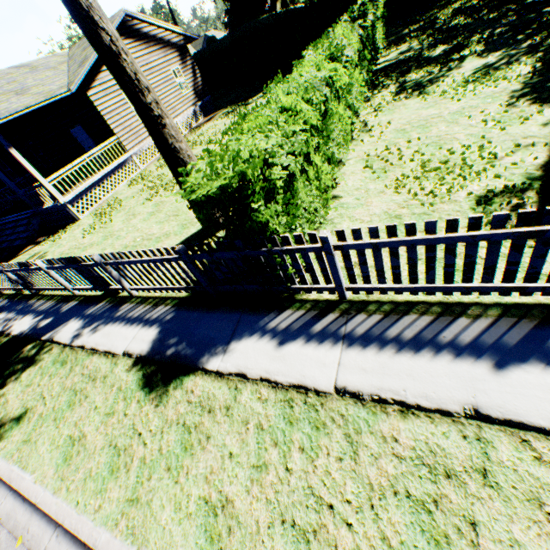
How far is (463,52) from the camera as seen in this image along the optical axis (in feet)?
33.6

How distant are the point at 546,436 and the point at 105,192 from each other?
63.2ft

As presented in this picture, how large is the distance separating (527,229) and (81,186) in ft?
54.9

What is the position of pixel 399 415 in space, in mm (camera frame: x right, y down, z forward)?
(1275, 1443, 2824)

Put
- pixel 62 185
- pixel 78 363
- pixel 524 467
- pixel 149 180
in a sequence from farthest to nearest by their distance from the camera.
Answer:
pixel 62 185 > pixel 149 180 > pixel 78 363 > pixel 524 467

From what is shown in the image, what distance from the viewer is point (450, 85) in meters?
8.44

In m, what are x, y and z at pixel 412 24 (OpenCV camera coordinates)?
(8.71, -15.83, 17.38)

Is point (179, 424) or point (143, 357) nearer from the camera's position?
point (179, 424)

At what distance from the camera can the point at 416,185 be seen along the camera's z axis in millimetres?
5617

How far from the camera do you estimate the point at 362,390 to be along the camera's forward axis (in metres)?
3.13

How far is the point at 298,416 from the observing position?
10.4ft

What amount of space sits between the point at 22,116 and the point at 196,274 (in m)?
15.7

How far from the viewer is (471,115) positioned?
6785 millimetres

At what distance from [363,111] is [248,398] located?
10261 mm

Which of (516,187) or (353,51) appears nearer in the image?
(516,187)

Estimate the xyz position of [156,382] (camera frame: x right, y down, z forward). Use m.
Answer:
(-1.85, 1.69, 4.30)

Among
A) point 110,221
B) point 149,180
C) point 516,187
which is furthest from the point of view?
point 149,180

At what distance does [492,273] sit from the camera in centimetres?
314

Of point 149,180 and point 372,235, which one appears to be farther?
point 149,180

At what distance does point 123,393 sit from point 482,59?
1376 cm

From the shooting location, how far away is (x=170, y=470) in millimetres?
3277

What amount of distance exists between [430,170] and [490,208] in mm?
1673

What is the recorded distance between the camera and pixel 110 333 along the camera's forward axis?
5695mm
